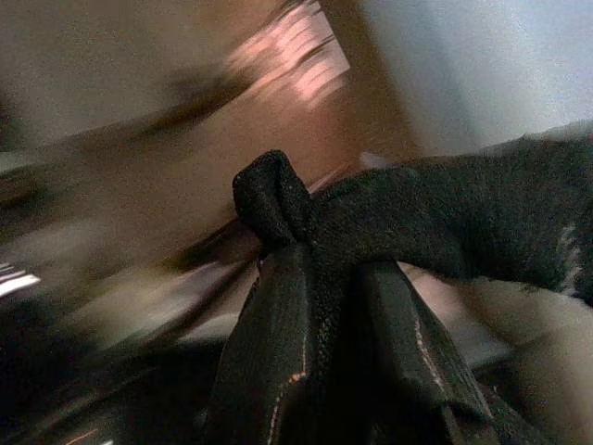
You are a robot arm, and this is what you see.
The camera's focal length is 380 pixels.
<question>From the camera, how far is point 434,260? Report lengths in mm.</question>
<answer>85 mm</answer>
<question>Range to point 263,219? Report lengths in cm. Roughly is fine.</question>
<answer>8 cm</answer>
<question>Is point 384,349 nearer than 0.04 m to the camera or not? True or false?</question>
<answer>false</answer>
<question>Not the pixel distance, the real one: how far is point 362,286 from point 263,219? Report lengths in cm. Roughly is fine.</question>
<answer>3 cm</answer>
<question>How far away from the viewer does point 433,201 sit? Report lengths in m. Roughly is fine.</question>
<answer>0.09 m</answer>
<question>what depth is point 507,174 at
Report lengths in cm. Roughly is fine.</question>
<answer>9 cm</answer>
